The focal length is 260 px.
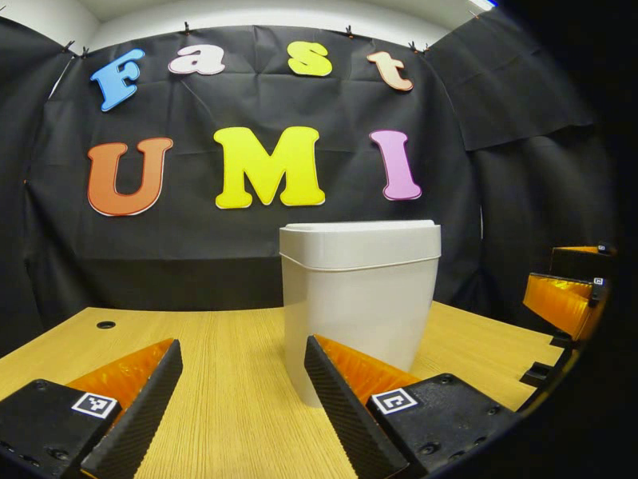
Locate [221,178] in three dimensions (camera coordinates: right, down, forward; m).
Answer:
(-0.255, -0.188, 0.631)

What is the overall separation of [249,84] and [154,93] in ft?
1.060

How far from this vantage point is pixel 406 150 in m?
0.811

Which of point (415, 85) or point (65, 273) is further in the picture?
point (415, 85)

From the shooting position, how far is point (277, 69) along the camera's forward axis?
684mm

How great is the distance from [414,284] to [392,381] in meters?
0.202

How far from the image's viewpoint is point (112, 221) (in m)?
0.531

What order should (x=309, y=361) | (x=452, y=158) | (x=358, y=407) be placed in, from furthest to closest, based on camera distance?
(x=452, y=158)
(x=309, y=361)
(x=358, y=407)

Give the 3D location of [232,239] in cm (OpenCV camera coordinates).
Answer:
(-22.1, 0.0, 63.0)

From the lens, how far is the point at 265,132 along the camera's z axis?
659 millimetres

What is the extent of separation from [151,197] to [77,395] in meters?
0.676

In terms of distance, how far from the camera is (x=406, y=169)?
794 mm

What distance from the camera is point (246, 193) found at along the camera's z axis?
24.94 inches

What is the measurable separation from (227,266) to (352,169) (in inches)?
18.78

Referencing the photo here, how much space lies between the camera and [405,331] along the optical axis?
0.295m

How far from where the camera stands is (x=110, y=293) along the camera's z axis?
515mm

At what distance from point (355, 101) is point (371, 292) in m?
0.786

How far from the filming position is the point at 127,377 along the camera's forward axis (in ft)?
0.237

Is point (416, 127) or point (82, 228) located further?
point (416, 127)

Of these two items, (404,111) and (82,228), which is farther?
(404,111)

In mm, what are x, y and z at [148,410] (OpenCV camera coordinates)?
(-60, 80, 63)

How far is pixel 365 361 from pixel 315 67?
97.5cm

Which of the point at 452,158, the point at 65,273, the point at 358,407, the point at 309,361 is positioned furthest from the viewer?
the point at 452,158
